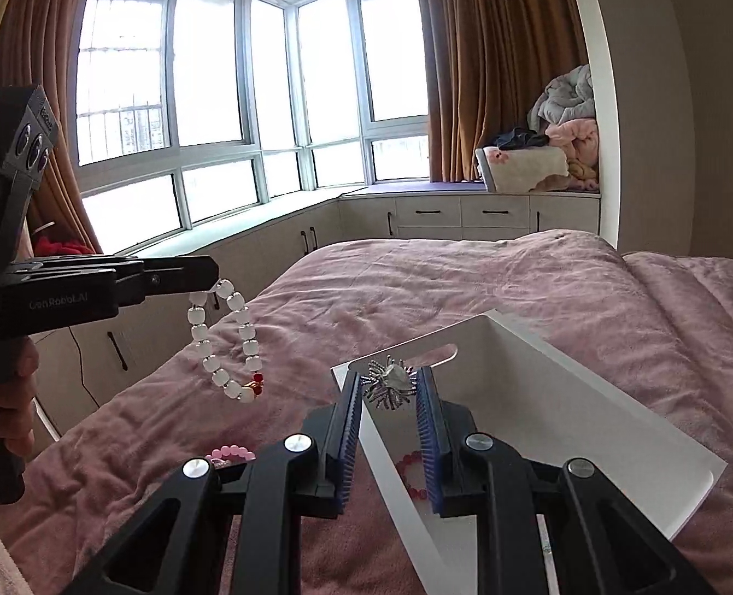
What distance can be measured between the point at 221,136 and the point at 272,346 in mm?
1867

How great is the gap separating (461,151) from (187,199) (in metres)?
1.667

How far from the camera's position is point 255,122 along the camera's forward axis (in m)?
1.987

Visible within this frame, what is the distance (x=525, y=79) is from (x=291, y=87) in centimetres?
177.5

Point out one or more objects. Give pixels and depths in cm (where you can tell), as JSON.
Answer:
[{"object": "white bracelet", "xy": [227, 345]}, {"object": "spiky silver brooch", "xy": [391, 383], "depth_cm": 11.9}]

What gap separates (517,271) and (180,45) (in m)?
2.128

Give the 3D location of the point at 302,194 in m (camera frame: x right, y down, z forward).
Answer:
(-0.471, -0.740, 2.313)

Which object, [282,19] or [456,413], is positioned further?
[282,19]

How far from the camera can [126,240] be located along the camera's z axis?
53.42 inches

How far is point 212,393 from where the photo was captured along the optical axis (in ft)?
1.415

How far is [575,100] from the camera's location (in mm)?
1290

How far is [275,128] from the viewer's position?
225.0 centimetres

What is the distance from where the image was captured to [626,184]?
0.970m

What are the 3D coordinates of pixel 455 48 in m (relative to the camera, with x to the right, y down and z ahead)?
(0.524, -1.558, 1.624)

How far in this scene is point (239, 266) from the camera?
126.1 centimetres

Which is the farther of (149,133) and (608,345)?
(149,133)

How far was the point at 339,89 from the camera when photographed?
222.8cm

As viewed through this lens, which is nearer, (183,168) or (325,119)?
(183,168)
